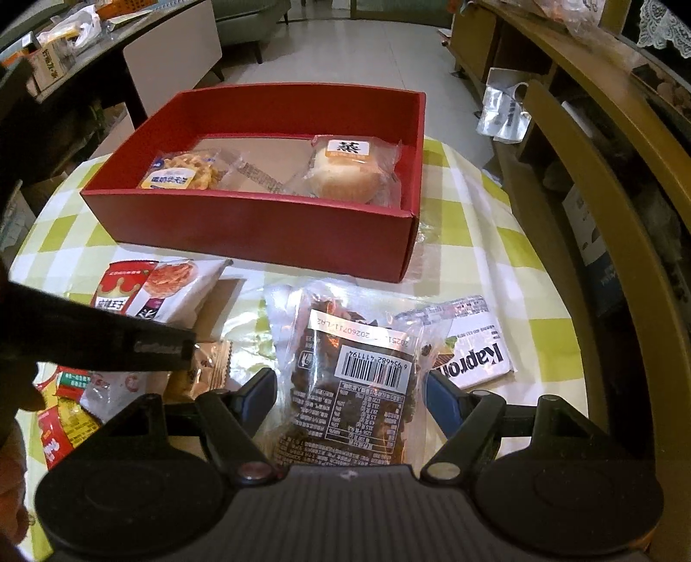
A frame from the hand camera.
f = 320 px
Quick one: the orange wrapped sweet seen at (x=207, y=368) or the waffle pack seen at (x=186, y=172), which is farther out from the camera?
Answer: the waffle pack
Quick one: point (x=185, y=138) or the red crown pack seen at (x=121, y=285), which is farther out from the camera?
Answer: point (x=185, y=138)
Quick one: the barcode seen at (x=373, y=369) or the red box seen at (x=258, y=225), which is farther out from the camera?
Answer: the red box
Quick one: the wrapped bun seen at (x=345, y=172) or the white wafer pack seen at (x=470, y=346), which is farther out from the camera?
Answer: the wrapped bun
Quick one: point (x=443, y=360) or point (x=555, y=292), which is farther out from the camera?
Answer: point (x=555, y=292)
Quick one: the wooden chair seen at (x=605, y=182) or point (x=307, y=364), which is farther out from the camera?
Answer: the wooden chair seen at (x=605, y=182)
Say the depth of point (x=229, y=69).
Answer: 105.5 centimeters
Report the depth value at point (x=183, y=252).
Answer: 24.8 centimeters
